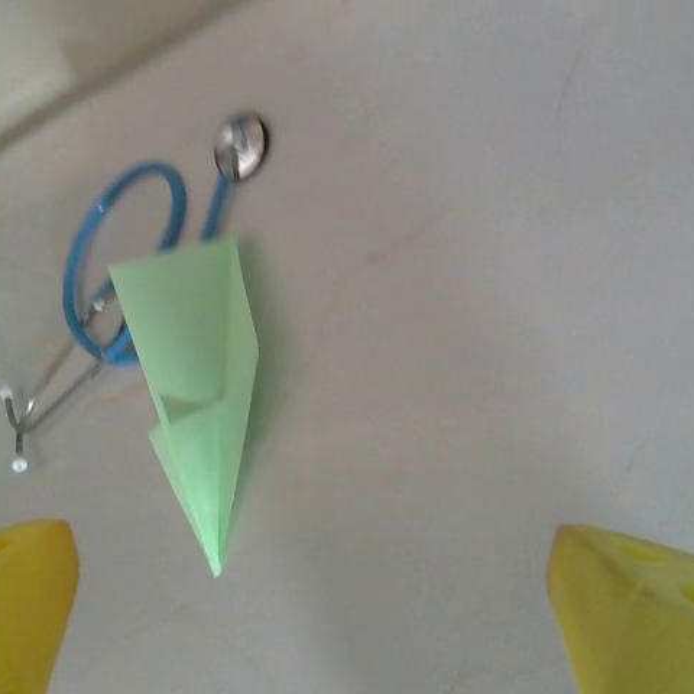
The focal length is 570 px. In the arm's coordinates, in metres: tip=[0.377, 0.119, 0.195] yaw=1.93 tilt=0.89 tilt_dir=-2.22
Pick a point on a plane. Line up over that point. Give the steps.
Plane: pixel (198, 391)
Where the gripper would land: (548, 514)
Error right in the picture ≈ -0.190 m
Error up in the picture ≈ 0.067 m
Picture right, in the arm's axes = (cos(yaw), sin(yaw)) = (cos(1.93), sin(1.93)) = (-0.352, 0.936)
Picture up, in the arm's axes = (-sin(yaw), cos(yaw)) = (-0.936, -0.352)
Move = error right · picture right + error up · picture up = -0.190 · (-0.352, 0.936) + 0.067 · (-0.936, -0.352) = (0.004, -0.201) m
New position = tip + move = (0.377, 0.119) + (0.004, -0.201) = (0.381, -0.082) m
Distance to move = √(0.004² + (-0.201)²) = 0.201 m
Lined up before moving (within 0.02 m)? 0.201 ≥ 0.02, so no
